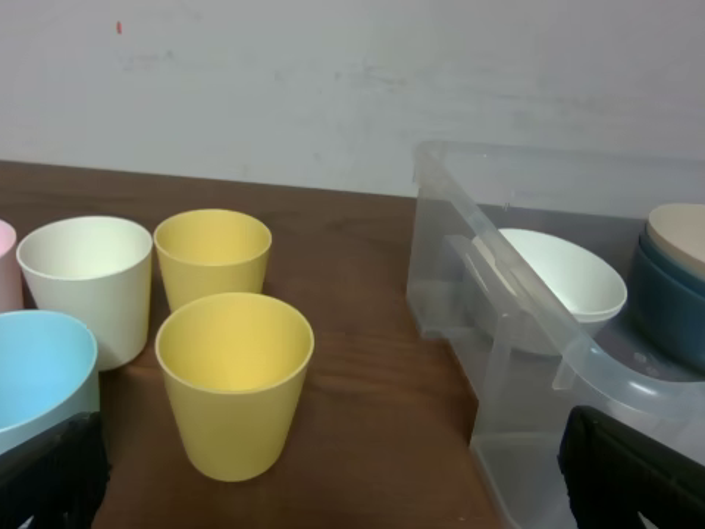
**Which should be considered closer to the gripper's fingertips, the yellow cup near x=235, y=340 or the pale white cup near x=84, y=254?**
The yellow cup

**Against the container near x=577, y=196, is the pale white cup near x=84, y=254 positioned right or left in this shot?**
Left

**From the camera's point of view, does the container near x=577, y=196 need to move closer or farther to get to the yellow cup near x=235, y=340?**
Closer

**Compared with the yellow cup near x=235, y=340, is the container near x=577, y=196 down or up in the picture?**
Up

